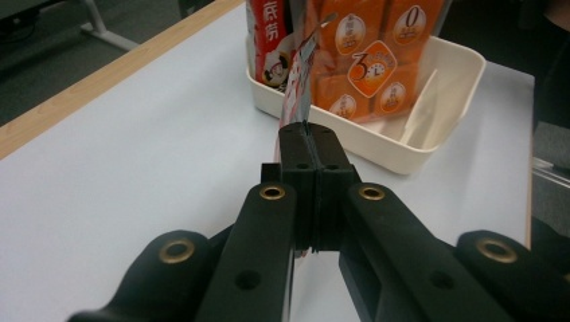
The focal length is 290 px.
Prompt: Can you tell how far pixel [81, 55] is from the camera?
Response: Approx. 1.520 m.

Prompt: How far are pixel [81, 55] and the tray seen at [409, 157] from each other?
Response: Approx. 1.804 m.

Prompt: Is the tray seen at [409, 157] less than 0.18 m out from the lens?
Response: Nope.

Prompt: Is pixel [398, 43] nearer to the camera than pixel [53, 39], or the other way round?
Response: Pixel [398, 43].

